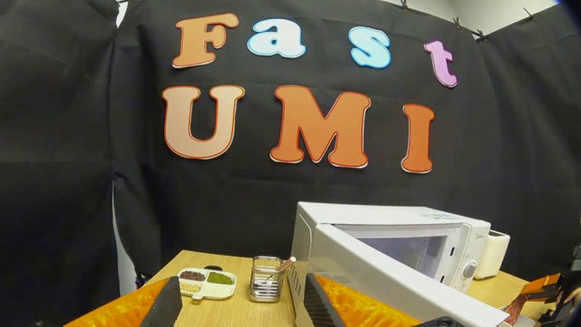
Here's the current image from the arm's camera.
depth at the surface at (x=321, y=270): 37.1cm.
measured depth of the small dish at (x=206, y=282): 55.7cm.
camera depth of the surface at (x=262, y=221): 92.5cm.
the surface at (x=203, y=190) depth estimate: 90.3cm.
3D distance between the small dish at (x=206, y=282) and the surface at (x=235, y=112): 66.9cm.
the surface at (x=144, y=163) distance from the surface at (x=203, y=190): 28.5cm.
